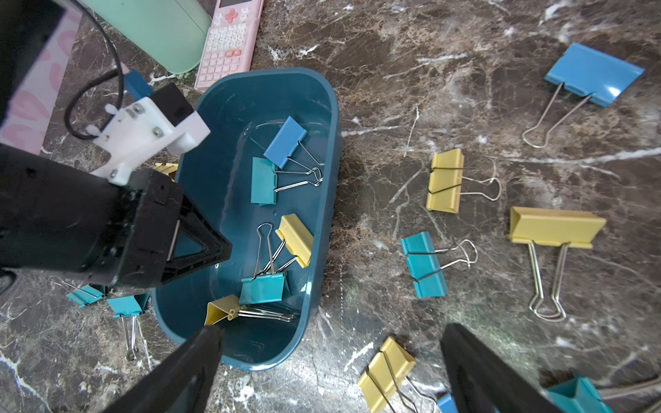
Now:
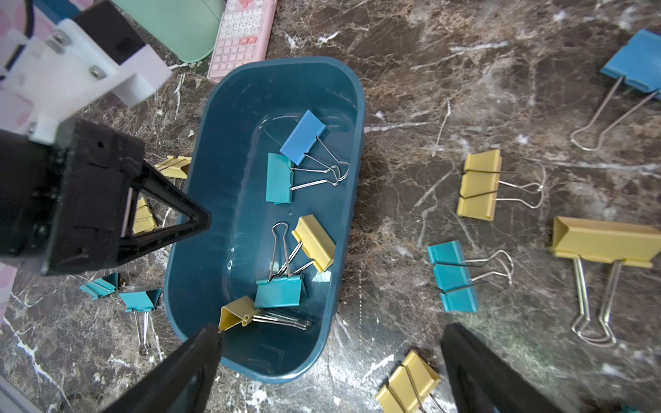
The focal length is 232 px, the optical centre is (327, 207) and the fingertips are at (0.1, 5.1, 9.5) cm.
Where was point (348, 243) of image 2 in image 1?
[328, 239]
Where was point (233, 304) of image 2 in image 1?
[220, 301]
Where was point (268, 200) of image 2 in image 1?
[253, 201]
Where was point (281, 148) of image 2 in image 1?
[265, 152]
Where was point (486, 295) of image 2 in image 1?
[454, 281]
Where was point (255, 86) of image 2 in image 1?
[239, 95]
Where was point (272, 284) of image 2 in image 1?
[256, 281]
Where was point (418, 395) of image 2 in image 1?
[394, 377]
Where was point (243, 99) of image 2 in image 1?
[228, 108]
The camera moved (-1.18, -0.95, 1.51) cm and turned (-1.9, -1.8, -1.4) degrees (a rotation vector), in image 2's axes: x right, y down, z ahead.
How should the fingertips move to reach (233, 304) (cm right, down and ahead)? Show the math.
In image 1: (220, 301)
Lens distortion: small
With the camera's turn undone = (220, 301) rotated by (1.9, 1.8, 1.4) degrees = (228, 288)
Shift in y = 288 − 304 = -16 px
Pixels from centre = 288 − 207 = 81 px
Depth = (focal length × move down − pixels from centre × move ahead) / shift = (232 × (-0.95) − 81 × 1.51) / (-16) = (-220.4 − 122.31) / (-16) = -342.71 / (-16) = 21.4 cm
Right of the camera ≈ -8.6 cm
Down from the camera ≈ 8.4 cm
Offset = (right, down, depth) − fingertips = (-8.6, 8.4, 21.4) − (0.1, 5.1, 9.5) = (-8.7, 3.3, 11.9) cm
Between the fingers? no
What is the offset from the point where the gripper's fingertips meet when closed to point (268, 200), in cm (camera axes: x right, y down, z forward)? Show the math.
In image 1: (253, 201)
Lens distortion: small
With the camera's turn undone = (253, 201) rotated by (1.9, 1.8, 1.4) degrees = (261, 192)
Shift in y = 192 − 200 = -8 px, too small to triangulate
Depth ≈ 24.6 cm
Right of the camera = (x − centre x) × depth / focal length = (268 − 327) × 24.6 / 232 = -6.3 cm
Down from the camera = (y − centre y) × depth / focal length = (200 − 207) × 24.6 / 232 = -0.7 cm
Offset = (right, down, depth) − fingertips = (-6.3, -0.7, 24.6) − (0.1, 5.1, 9.5) = (-6.4, -5.8, 15.1) cm
Between the fingers? no
